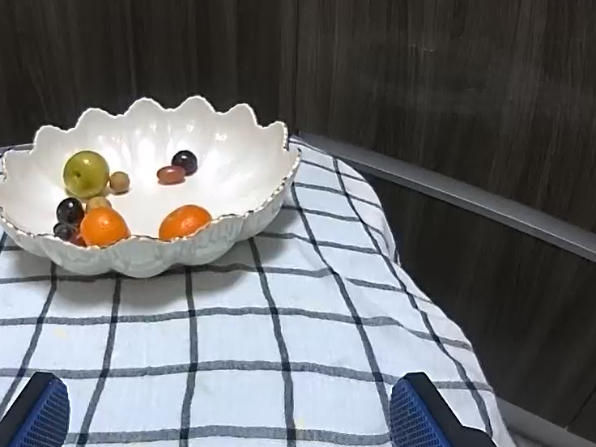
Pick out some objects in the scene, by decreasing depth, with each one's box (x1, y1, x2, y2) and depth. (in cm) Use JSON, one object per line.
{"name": "green fruit", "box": [63, 151, 109, 200], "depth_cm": 47.8}
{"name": "orange fruit", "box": [159, 204, 211, 241], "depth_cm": 39.2}
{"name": "orange fruit", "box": [79, 207, 130, 247], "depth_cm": 39.1}

